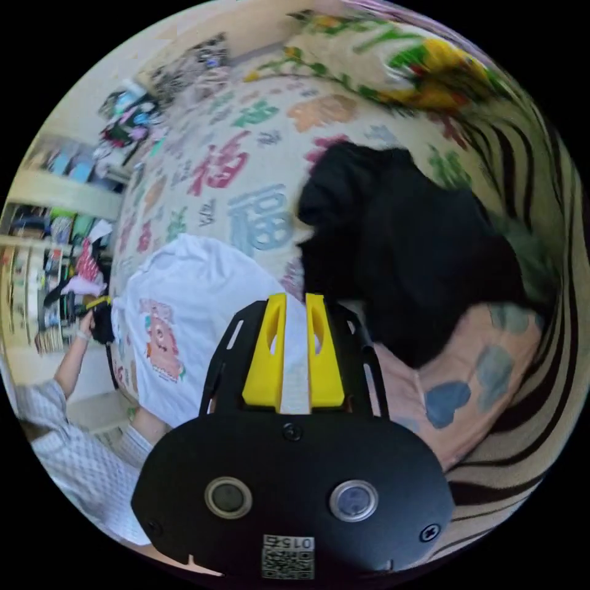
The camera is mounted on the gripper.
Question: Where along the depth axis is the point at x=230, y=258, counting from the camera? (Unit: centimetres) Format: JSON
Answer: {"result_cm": 32.5}

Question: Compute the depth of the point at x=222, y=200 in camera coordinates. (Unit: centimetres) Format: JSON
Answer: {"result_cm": 33.6}

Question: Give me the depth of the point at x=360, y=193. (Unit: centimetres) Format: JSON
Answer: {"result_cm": 20.7}

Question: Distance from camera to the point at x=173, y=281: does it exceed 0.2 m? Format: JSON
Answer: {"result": true}

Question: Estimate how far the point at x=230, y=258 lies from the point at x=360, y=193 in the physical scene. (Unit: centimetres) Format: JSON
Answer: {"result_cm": 25.9}

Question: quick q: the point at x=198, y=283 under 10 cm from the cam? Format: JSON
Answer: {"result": false}

